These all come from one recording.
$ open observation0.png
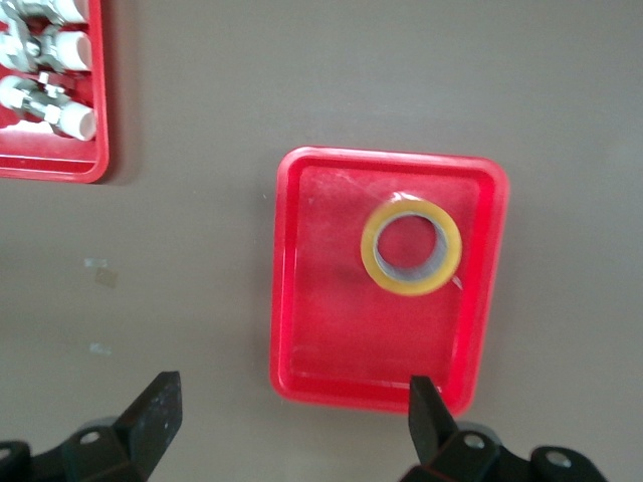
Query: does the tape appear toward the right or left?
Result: right
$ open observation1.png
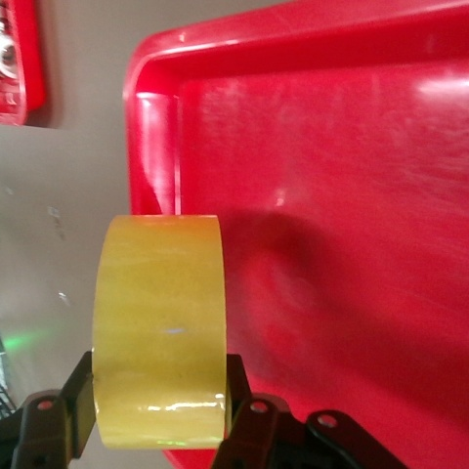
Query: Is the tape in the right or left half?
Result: left
